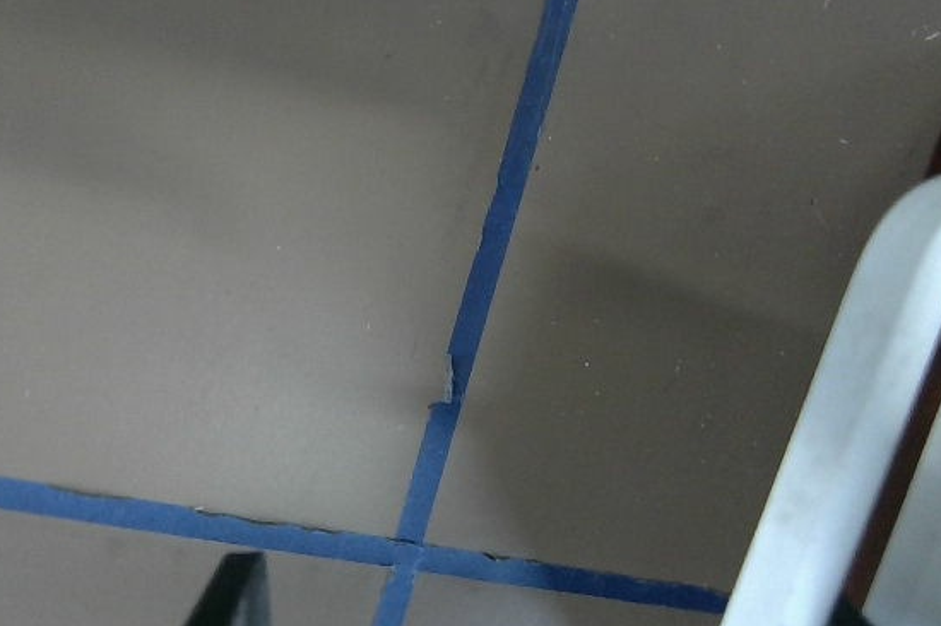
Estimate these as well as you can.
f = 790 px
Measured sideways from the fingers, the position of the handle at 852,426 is 2.6 inches right.
